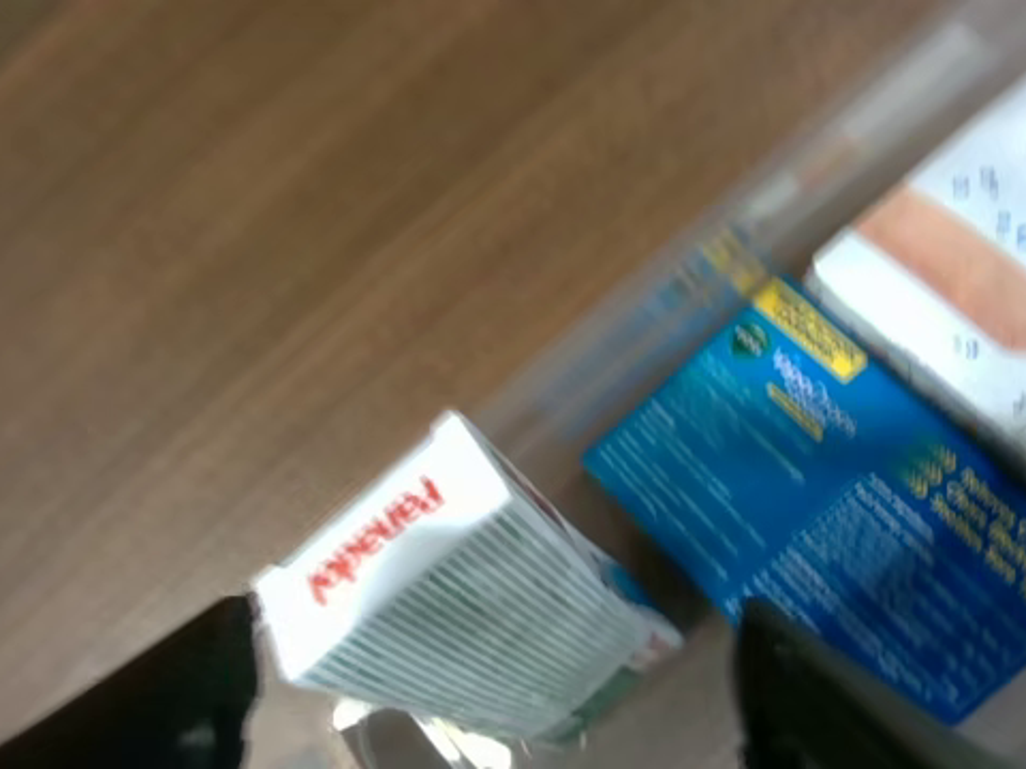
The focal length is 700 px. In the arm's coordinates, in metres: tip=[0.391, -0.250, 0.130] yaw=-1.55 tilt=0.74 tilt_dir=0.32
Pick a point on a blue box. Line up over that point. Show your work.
Blue box: pixel (824, 500)
Going straight down, the gripper lands at: (553, 609)
Error right in the image ≈ 0.061 m
Error up in the image ≈ 0.025 m
Image right, in the arm's axes = (cos(yaw), sin(yaw)) = (cos(-1.55), sin(-1.55)) = (0.021, -1.000)
Image up, in the arm's axes = (-sin(yaw), cos(yaw)) = (1.000, 0.021)
Move = error right · image right + error up · image up = 0.061 · (0.021, -1.000) + 0.025 · (1.000, 0.021) = (0.026, -0.060) m
Target = tip + move = (0.391, -0.250) + (0.026, -0.060) = (0.417, -0.310) m
Length of the move = √(0.026² + (-0.060)²) = 0.065 m
Lined up already (within 0.02 m)? 0.065 ≥ 0.02, so no
